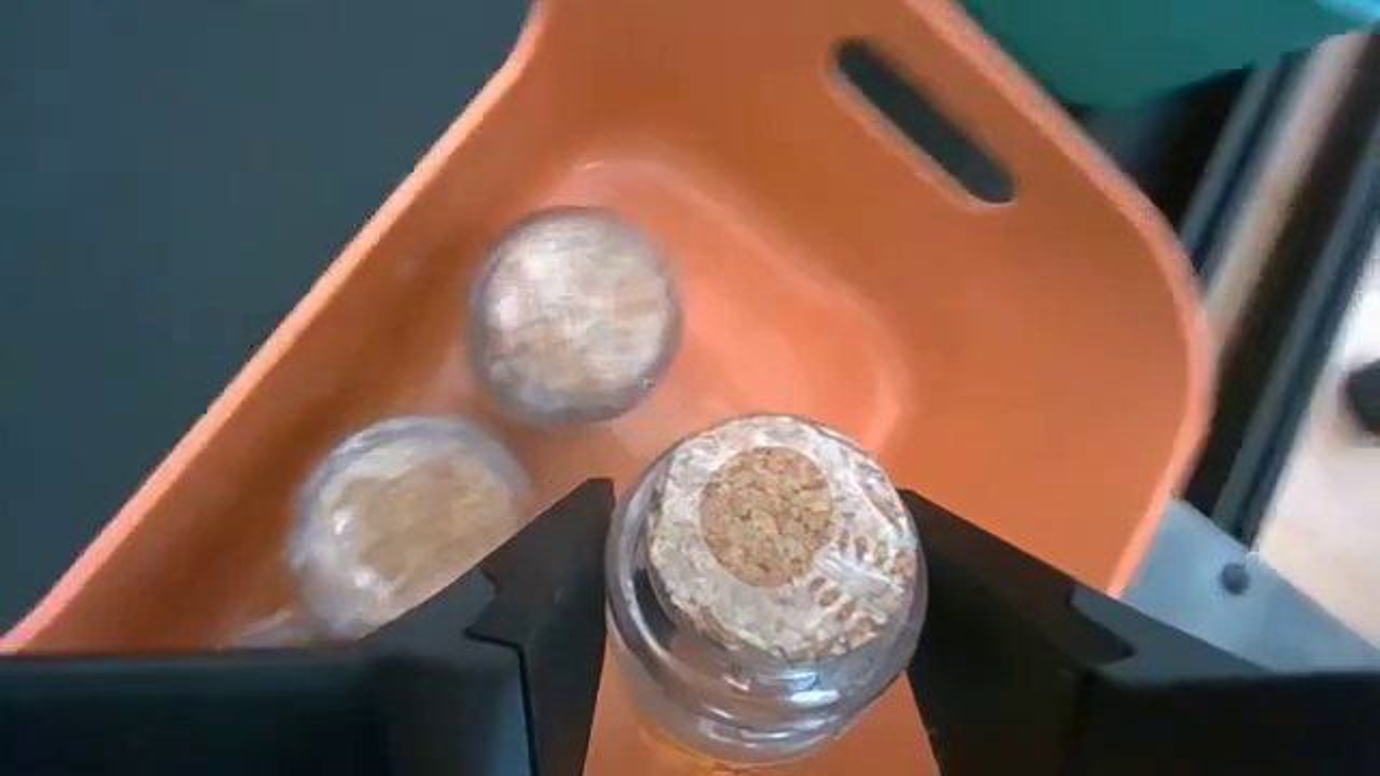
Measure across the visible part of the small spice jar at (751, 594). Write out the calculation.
Actual size ≈ 3.6 cm
Endpoints: (617, 648), (914, 529)
Size in the image = sqrt((914 - 617)^2 + (648 - 529)^2) = 320 px
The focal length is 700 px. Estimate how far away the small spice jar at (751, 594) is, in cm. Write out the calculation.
Depth = focal length * actual size / size in the image = 700 * 3.6 / 320 = 7.9 cm
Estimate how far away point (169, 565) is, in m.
0.124
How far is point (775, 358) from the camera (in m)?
0.189
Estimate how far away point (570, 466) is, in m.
0.171
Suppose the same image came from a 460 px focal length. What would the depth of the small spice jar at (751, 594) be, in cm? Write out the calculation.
Depth = focal length * actual size / size in the image = 460 * 3.6 / 320 = 5.2 cm
